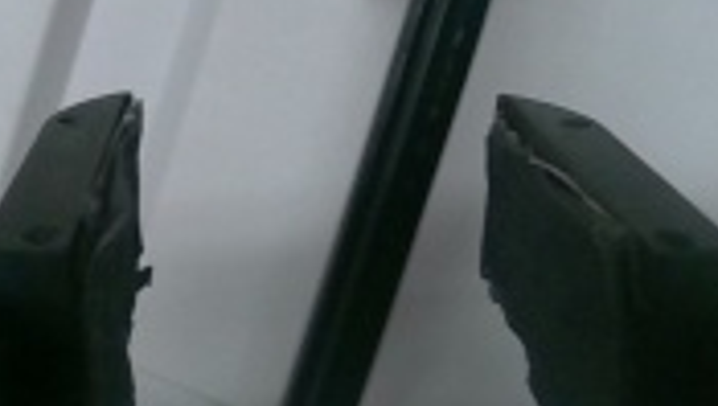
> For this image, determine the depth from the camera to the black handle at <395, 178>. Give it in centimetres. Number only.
11.5
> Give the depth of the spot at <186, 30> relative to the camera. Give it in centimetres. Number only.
16.4
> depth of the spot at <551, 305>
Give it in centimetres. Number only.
8.9
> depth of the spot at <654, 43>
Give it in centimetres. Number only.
15.0
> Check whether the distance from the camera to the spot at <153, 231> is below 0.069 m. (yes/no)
no
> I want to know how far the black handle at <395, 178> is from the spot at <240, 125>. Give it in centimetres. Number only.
5.6
